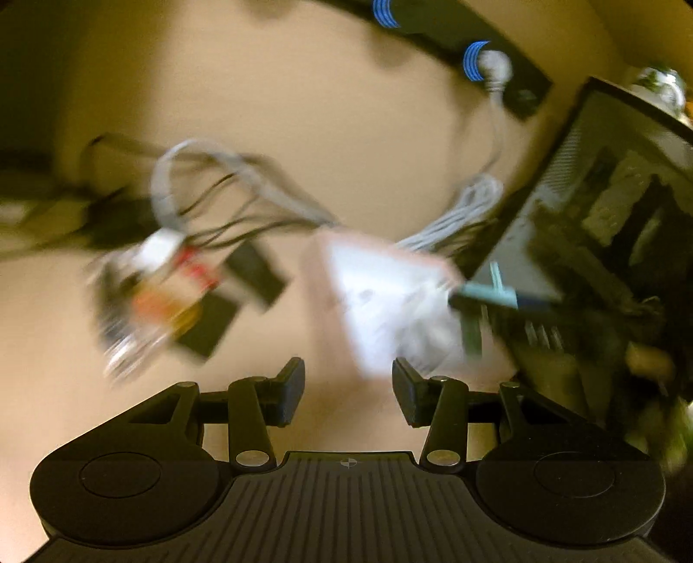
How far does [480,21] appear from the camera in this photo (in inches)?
10.44

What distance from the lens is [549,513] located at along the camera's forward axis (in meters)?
0.038

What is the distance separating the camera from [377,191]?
1.411 ft

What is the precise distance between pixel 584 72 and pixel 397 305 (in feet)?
1.645

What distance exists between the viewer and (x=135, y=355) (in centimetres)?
22.3

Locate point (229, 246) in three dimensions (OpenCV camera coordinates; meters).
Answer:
(-0.140, -0.047, 0.375)

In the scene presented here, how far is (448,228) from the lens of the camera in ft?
1.497

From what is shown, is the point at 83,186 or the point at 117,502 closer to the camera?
the point at 117,502

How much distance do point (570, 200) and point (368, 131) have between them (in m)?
0.309

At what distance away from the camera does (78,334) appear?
0.205 metres

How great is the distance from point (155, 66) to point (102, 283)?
23.1cm

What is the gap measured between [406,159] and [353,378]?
11.97 inches

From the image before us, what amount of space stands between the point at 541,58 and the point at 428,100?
196 millimetres

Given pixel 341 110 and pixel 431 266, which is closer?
pixel 341 110

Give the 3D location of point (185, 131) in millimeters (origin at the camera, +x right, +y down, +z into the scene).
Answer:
(-180, -174, 304)

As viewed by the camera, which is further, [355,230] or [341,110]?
[355,230]

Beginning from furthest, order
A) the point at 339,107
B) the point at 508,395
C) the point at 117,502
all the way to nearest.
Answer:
the point at 339,107
the point at 508,395
the point at 117,502

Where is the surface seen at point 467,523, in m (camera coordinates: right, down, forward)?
(0.021, 0.040, 0.041)

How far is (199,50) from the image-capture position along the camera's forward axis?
0.810 ft

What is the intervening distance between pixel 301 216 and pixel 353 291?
127 millimetres

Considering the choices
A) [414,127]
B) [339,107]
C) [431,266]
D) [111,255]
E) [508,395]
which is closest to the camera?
[508,395]

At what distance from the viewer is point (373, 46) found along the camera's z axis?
29.1cm

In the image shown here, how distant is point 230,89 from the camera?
28.9cm
